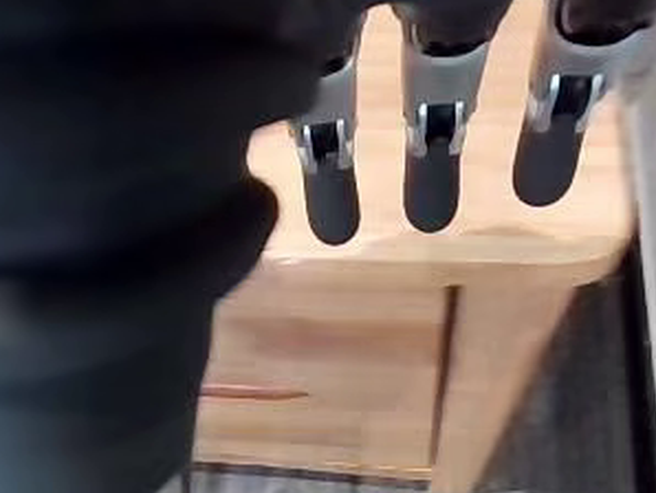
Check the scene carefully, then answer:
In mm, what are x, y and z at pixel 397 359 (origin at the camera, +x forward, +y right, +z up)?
(331, 33, -55)

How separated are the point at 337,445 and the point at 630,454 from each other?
0.307 meters

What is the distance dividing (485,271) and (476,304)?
31mm

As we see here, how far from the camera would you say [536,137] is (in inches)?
6.16

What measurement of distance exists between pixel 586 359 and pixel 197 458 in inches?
15.29

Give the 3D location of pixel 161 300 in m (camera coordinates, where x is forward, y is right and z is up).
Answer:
(0.061, -0.015, -0.005)

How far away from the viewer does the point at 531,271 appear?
0.240 metres

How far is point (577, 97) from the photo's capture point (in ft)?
0.464

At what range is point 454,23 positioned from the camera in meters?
0.109

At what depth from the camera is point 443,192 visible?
0.186m

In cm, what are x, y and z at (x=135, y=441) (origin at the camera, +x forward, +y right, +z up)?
(6.4, -1.9, -1.9)

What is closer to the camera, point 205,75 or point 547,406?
point 205,75

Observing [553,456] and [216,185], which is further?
[553,456]

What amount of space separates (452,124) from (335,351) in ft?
0.578

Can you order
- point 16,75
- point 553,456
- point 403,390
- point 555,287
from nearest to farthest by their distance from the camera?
point 16,75 → point 555,287 → point 403,390 → point 553,456

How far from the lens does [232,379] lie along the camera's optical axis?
1.233ft

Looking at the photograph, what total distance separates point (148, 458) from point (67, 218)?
2.6 cm

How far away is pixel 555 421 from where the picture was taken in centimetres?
65.5

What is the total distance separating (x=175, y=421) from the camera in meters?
0.067

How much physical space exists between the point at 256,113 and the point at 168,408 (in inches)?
1.15

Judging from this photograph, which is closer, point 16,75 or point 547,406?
point 16,75

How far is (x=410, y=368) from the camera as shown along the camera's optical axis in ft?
1.133

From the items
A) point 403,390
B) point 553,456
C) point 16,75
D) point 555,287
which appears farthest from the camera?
point 553,456
